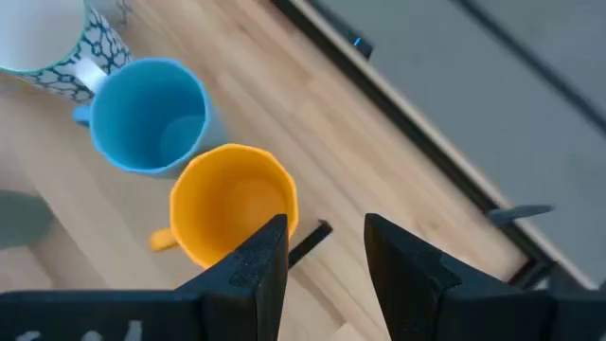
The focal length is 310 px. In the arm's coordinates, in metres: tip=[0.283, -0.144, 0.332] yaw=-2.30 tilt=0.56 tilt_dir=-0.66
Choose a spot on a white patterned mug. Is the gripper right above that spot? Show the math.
White patterned mug: pixel (55, 32)
Where the gripper would land: (320, 231)
Error right in the image ≈ -0.204 m
Error up in the image ≈ 0.147 m
Image right, in the arm's axes = (cos(yaw), sin(yaw)) = (cos(-2.30), sin(-2.30)) = (-0.666, -0.746)
Image up, in the arm's axes = (-sin(yaw), cos(yaw)) = (0.746, -0.666)
Move = error right × image right + error up × image up = -0.204 × (-0.666, -0.746) + 0.147 × (0.746, -0.666) = (0.246, 0.054) m
Goal = tip + move = (0.283, -0.144) + (0.246, 0.054) = (0.529, -0.090) m
Distance to move = √(0.246² + 0.054²) = 0.252 m
Lined up (within 0.02 m)? 0.252 ≥ 0.02, so no
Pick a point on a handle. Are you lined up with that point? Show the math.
Handle: pixel (163, 241)
Where the gripper would land: (320, 231)
Error right in the image ≈ -0.118 m
Error up in the image ≈ -0.009 m
Image right, in the arm's axes = (cos(yaw), sin(yaw)) = (cos(-2.30), sin(-2.30)) = (-0.666, -0.746)
Image up, in the arm's axes = (-sin(yaw), cos(yaw)) = (0.746, -0.666)
Move = error right × image right + error up × image up = -0.118 × (-0.666, -0.746) + (-0.009) × (0.746, -0.666) = (0.072, 0.094) m
Goal = tip + move = (0.283, -0.144) + (0.072, 0.094) = (0.355, -0.050) m
Distance to move = √(0.072² + 0.094²) = 0.118 m
Lined up (within 0.02 m)? 0.118 ≥ 0.02, so no
